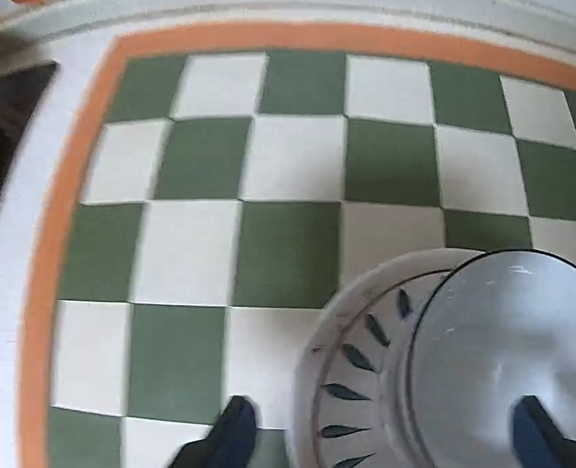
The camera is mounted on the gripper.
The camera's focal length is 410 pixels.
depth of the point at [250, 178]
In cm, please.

About 31 centimeters.

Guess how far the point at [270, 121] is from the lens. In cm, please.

About 33 centimeters.

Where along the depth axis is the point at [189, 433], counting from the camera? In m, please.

About 0.25 meters.

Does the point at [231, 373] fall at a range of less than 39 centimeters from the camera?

Yep.

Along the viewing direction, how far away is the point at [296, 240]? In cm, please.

About 29 centimeters.

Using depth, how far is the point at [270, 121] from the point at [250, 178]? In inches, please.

About 2 inches.

